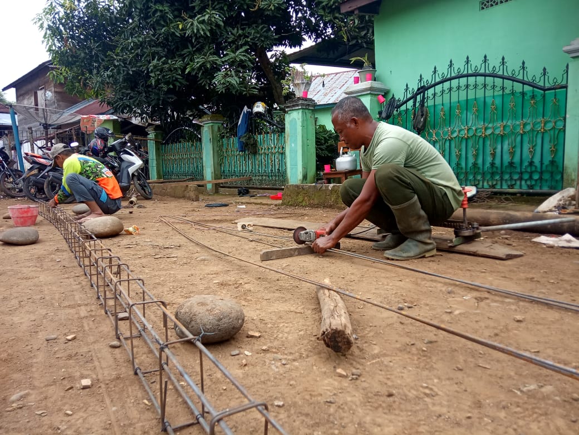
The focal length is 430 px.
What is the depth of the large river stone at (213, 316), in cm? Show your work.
Edge pixels: (175, 317), (244, 317)
Actual span ≈ 29.2 cm
Span in the image = 244 − 175 = 69 px
Depth = focal length × actual span / span in the image = 430 × 29.2 / 69 = 182.0 cm
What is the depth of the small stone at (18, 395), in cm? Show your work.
Edge pixels: (9, 401), (29, 391)
Actual span ≈ 7.6 cm
Span in the image = √((29 − 9)² + (401 − 391)²) = 22 px
Depth = focal length × actual span / span in the image = 430 × 7.6 / 22 = 148.5 cm
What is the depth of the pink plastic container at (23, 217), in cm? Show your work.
Edge pixels: (8, 214), (38, 214)
Actual span ≈ 35.4 cm
Span in the image = 38 − 8 = 30 px
Depth = focal length × actual span / span in the image = 430 × 35.4 / 30 = 507.4 cm
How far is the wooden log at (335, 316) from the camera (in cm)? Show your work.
Edge pixels: (333, 291), (337, 352)
Actual span ≈ 23.6 cm
Span in the image = √((337 − 333)² + (352 − 291)²) = 61 px
Depth = focal length × actual span / span in the image = 430 × 23.6 / 61 = 166.4 cm
